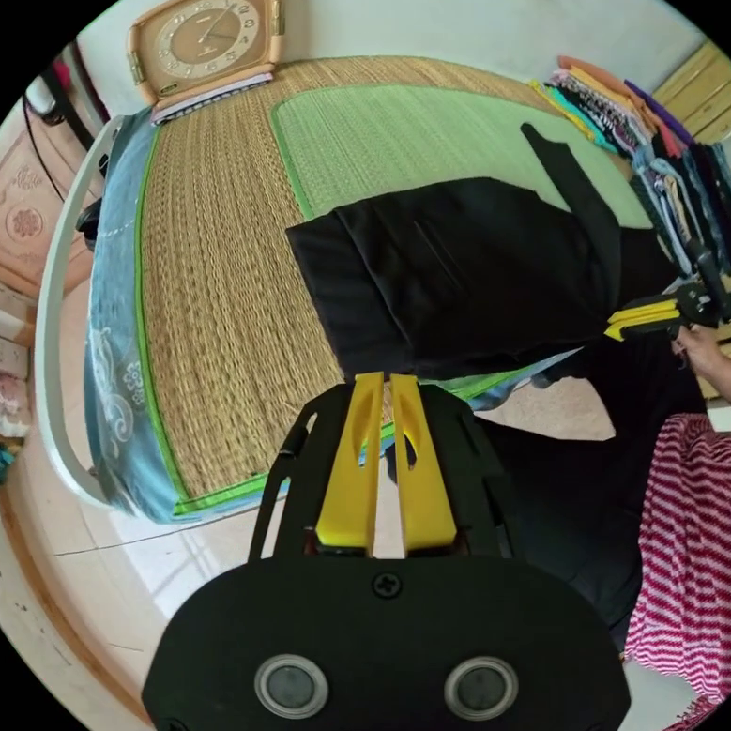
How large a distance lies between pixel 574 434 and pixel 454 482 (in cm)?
109.5

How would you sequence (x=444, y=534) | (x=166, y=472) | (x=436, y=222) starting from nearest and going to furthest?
(x=444, y=534)
(x=166, y=472)
(x=436, y=222)

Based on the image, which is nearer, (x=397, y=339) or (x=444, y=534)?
(x=444, y=534)

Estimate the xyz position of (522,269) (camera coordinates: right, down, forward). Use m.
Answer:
(0.192, -0.123, 0.283)

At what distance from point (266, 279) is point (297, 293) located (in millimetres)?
42

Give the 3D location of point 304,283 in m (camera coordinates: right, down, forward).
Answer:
(-0.067, -0.089, 0.280)

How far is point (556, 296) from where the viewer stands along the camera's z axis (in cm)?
28.0

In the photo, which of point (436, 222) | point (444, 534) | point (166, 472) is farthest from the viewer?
point (436, 222)

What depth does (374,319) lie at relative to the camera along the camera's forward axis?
250 mm

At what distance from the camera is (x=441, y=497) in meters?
0.067

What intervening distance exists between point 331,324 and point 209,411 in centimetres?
15.2

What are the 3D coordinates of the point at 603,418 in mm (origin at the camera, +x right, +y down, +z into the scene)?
(1030, 209, 835)

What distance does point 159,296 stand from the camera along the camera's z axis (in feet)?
0.867

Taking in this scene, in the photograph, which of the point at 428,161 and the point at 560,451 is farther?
the point at 428,161

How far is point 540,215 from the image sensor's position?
12.42 inches

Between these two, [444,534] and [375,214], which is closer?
[444,534]

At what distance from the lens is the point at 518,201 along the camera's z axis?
312mm

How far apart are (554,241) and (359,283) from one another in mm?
304

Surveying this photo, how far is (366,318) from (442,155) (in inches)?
13.64

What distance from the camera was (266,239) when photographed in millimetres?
291

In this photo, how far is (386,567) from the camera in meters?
0.047

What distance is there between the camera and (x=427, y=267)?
265 mm

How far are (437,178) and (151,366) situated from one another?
45.4 cm
